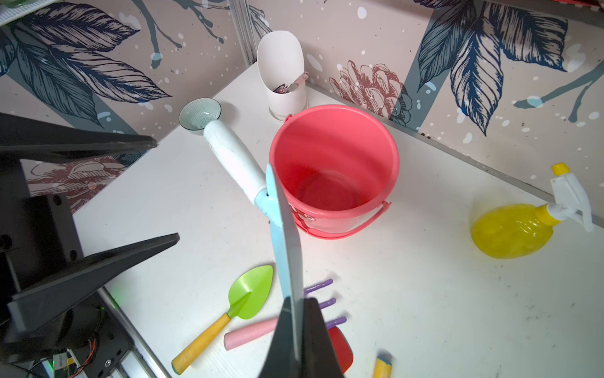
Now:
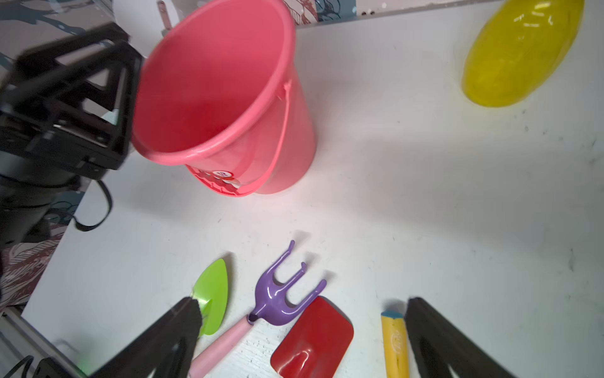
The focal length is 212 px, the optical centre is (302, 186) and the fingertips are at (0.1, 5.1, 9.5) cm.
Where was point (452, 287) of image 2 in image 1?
[426, 358]
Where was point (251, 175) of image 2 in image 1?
[321, 223]
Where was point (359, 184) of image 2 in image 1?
[387, 260]
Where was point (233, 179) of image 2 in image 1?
[309, 221]
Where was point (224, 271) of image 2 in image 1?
[270, 276]
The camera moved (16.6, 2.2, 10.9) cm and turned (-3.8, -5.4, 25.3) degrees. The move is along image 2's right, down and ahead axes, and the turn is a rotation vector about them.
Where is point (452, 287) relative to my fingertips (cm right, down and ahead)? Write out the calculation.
In image 1: (426, 358)
Lens distortion: small, but non-square pixels can throw off triangulation
Depth by eye ≈ 24.4 cm
Right of the camera ≈ 17.2 cm
Down from the camera ≈ 10.8 cm
Offset = (right, down, depth) − fingertips = (17.2, 10.8, 24.4) − (0.1, 5.1, 9.5) = (17.1, 5.7, 14.9) cm
Between the fingers? no
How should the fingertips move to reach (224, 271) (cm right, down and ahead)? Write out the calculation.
In image 1: (270, 276)
Lens distortion: small
Without the rotation = (270, 276) rotated by (3.8, 5.4, -25.3) degrees = (327, 261)
Parallax in x = 327 − 224 = 103 px
Pixels from centre = 327 − 302 = 25 px
Depth = (focal length × move right − pixels from centre × move ahead) / parallax = (212 × 16.6 − 25 × 10.9) / 103 = (3519.2 − 272.5) / 103 = 3246.7 / 103 = 31.5 cm
Right of the camera ≈ -11.7 cm
Down from the camera ≈ 11.8 cm
Offset = (right, down, depth) − fingertips = (-11.7, 11.8, 31.5) − (0.1, 5.1, 9.5) = (-11.8, 6.7, 22.0) cm
Between the fingers? no
